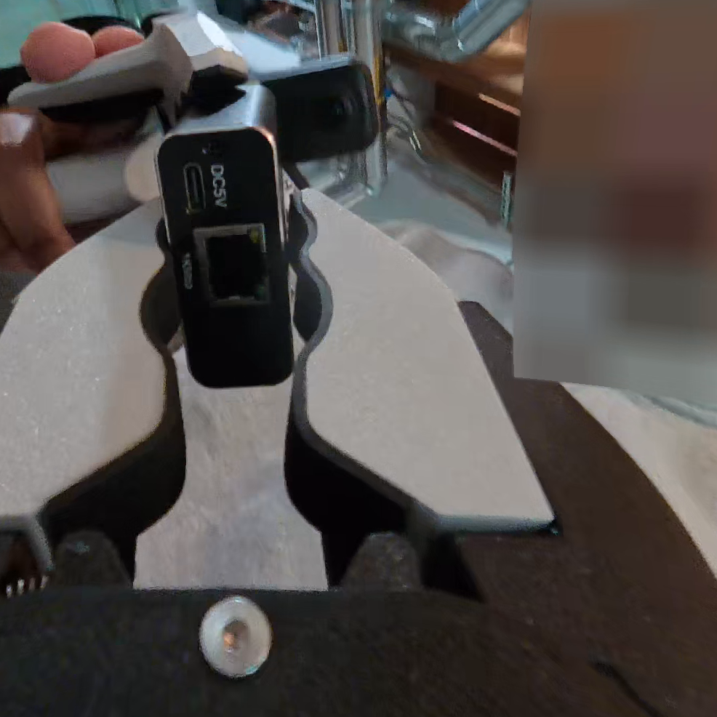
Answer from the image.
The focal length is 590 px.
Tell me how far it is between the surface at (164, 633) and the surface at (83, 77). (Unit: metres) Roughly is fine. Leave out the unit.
0.13

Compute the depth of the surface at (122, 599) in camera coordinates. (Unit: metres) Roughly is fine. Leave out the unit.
0.05

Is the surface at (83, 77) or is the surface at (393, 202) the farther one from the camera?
surface at (393, 202)

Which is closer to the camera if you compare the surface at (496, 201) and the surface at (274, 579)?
surface at (274, 579)

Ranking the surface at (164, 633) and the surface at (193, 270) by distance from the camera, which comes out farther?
surface at (193, 270)

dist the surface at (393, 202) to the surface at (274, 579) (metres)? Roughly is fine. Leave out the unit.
3.55

